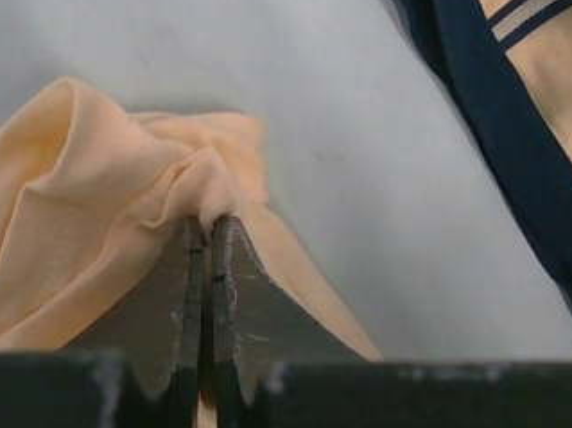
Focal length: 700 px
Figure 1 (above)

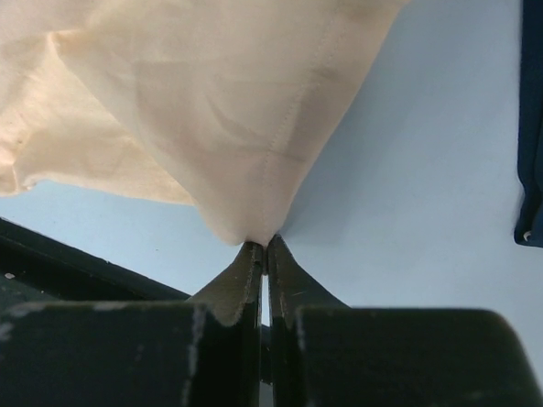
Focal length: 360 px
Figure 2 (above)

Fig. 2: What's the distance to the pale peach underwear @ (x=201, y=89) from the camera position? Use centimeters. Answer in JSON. {"answer_cm": 12.9}
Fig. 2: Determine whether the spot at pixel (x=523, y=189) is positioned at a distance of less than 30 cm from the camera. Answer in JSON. {"answer": true}
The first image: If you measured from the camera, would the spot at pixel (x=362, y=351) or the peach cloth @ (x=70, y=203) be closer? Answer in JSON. {"answer": "peach cloth @ (x=70, y=203)"}
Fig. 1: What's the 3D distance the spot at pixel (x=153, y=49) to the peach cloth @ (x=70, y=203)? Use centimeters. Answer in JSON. {"answer_cm": 3.8}
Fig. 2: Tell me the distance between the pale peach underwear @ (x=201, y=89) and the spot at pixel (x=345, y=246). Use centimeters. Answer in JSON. {"answer_cm": 8.6}
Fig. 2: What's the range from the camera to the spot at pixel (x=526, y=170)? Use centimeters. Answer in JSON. {"answer_cm": 12.1}
